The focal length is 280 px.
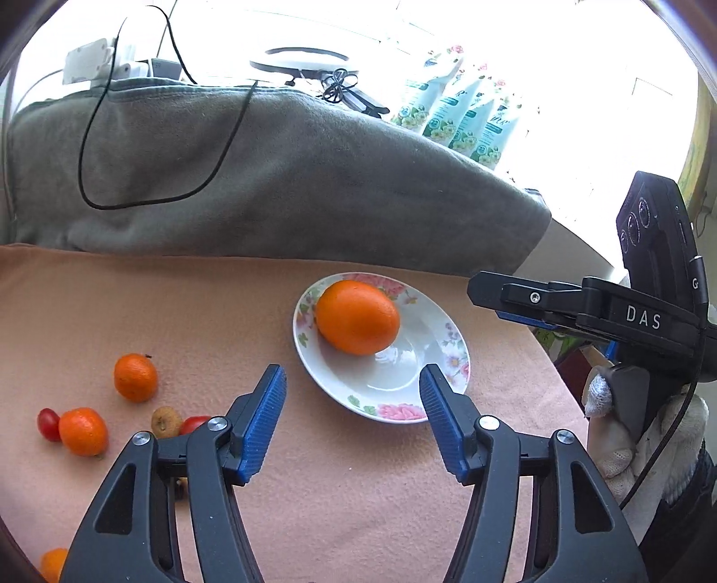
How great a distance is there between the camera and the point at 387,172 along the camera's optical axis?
265 millimetres

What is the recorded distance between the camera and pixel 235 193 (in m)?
0.23

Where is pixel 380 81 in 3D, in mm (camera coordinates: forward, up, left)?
(426, 433, -54)

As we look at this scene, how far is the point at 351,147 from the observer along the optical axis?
0.23 metres

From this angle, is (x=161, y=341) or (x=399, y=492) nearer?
(x=399, y=492)

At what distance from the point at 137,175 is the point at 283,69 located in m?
0.34

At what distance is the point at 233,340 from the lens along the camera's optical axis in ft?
0.74

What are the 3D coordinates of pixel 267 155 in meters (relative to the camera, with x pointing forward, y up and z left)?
(0.219, 0.129, 0.079)

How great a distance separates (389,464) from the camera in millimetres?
186

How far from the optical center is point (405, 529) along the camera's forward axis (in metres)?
0.14

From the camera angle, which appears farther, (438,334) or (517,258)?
(517,258)

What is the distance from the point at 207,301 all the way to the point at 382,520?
0.25 meters

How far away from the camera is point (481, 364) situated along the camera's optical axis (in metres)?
0.31

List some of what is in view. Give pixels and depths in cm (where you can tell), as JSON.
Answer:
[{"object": "brown kiwi", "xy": [166, 422], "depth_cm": 13.7}, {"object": "cherry tomato", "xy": [48, 424]}, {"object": "small mandarin", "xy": [136, 377], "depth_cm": 14.1}, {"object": "peach cloth", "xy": [179, 305], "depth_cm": 22.8}]

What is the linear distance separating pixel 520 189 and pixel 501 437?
423 millimetres

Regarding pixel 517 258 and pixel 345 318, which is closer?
pixel 345 318

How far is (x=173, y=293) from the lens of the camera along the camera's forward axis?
233 millimetres

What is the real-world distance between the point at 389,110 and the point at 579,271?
2.175ft
